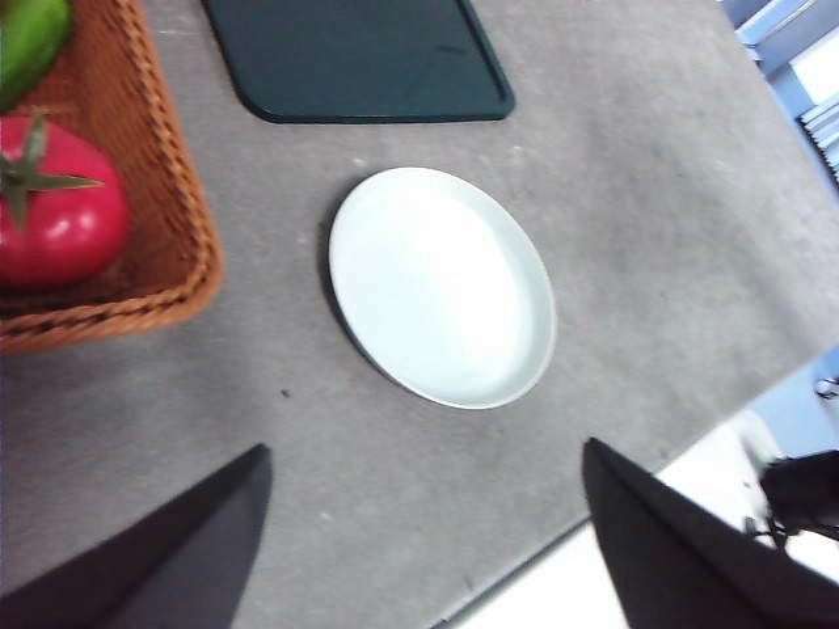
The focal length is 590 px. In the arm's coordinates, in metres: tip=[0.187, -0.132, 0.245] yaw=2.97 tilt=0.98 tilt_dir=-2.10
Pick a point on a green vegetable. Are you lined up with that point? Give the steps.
Green vegetable: at (26, 39)
Going straight down, the gripper lands at: (220, 581)
Gap right in the picture: about -0.154 m
Gap up in the picture: about 0.243 m
Picture right, in the arm's axes = (cos(yaw), sin(yaw)) = (cos(2.97), sin(2.97)) = (-0.985, 0.171)
Picture up, in the arm's axes = (-sin(yaw), cos(yaw)) = (-0.171, -0.985)
Move = gap right * picture right + gap up * picture up = -0.154 * (-0.985, 0.171) + 0.243 * (-0.171, -0.985) = (0.110, -0.266) m
Target = tip + move = (0.187, -0.132) + (0.110, -0.266) = (0.297, -0.398) m
Distance to move = sqrt(0.110^2 + (-0.266)^2) = 0.288 m
Lined up (within 0.02 m)? 0.288 >= 0.02, so no
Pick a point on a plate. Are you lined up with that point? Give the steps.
Plate: at (442, 283)
Going straight down, the gripper lands at: (220, 581)
Gap right in the picture: about 0.121 m
Gap up in the picture: about 0.207 m
Picture right, in the arm's axes = (cos(yaw), sin(yaw)) = (cos(2.97), sin(2.97)) = (-0.985, 0.171)
Picture up, in the arm's axes = (-sin(yaw), cos(yaw)) = (-0.171, -0.985)
Move = gap right * picture right + gap up * picture up = 0.121 * (-0.985, 0.171) + 0.207 * (-0.171, -0.985) = (-0.155, -0.183) m
Target = tip + move = (0.187, -0.132) + (-0.155, -0.183) = (0.032, -0.315) m
Distance to move = sqrt((-0.155)^2 + (-0.183)^2) = 0.240 m
Lined up (within 0.02 m)? 0.240 >= 0.02, so no
